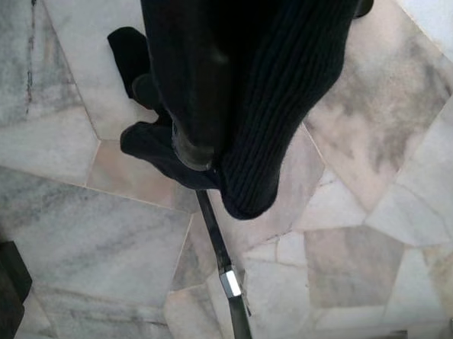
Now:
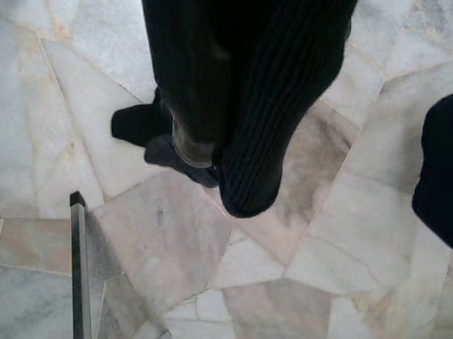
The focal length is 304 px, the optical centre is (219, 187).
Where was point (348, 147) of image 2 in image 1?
[448, 95]
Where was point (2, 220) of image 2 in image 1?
[100, 141]
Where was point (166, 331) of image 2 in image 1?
[243, 271]
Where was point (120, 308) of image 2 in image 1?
[202, 244]
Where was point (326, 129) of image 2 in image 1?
[432, 73]
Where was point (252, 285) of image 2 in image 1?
[333, 230]
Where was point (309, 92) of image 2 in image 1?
on the gripper
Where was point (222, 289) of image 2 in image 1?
[304, 232]
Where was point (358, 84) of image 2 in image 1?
out of view
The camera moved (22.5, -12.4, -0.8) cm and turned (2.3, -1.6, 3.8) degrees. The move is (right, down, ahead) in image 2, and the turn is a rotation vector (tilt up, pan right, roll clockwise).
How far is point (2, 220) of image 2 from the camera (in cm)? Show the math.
Match in image 1: (100, 141)
Lens distortion: small
With the camera's turn undone = (100, 141) rotated by (-2.3, 1.6, -3.8) degrees = (108, 161)
Disparity in x = 108 − 2 = 106 px
Pixels from centre = 108 − 219 = -111 px
Depth = (focal length × move right − pixels from centre × move ahead) / disparity = (304 × 22.5 − (-111) × (-0.8)) / 106 = (6840 − 88.8) / 106 = 6751.2 / 106 = 63.7 cm
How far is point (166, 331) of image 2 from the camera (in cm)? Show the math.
Match in image 1: (243, 271)
Lens distortion: small
With the camera's turn undone = (243, 271) rotated by (-2.3, 1.6, -3.8) degrees = (258, 282)
Disparity in x = 258 − 166 = 92 px
Pixels from centre = 258 − 219 = 39 px
Depth = (focal length × move right − pixels from centre × move ahead) / disparity = (304 × 22.5 − 39 × (-0.8)) / 92 = (6840 − (-31.2)) / 92 = 6871.2 / 92 = 74.7 cm
